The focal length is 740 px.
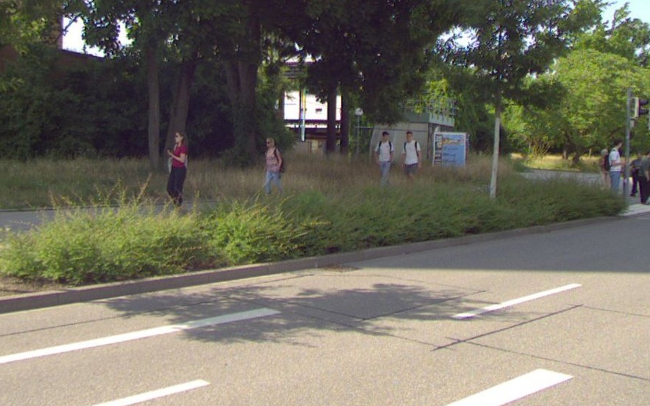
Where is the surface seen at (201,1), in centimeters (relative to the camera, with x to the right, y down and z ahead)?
(-276, -431, 1607)

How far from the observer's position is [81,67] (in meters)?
29.6

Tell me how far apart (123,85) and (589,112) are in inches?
1234

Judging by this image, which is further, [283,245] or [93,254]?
[283,245]

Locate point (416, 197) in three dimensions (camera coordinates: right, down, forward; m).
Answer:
(1.62, -0.11, 13.56)

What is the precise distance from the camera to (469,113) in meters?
55.0

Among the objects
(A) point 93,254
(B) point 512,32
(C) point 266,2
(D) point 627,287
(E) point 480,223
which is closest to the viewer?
(A) point 93,254

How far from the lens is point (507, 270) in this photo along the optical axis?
10.1 meters

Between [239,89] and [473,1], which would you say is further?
[239,89]

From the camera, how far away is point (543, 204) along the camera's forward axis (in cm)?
1629

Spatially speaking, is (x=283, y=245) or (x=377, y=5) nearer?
(x=283, y=245)

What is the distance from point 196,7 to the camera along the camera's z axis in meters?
16.0

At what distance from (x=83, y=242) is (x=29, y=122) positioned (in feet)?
66.4

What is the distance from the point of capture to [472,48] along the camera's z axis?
1599 cm

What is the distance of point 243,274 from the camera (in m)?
9.32

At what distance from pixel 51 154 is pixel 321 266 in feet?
54.5

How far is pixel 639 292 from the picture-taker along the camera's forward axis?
8751mm

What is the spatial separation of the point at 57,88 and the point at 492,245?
884 inches

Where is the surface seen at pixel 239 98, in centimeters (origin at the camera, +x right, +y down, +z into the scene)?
(-310, -364, 2657)

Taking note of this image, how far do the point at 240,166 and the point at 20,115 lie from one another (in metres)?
8.09

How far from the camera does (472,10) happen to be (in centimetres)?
1640

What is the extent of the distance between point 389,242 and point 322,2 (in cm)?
818

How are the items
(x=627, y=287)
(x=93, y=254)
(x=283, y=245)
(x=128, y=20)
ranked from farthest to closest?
(x=128, y=20) > (x=283, y=245) > (x=627, y=287) > (x=93, y=254)
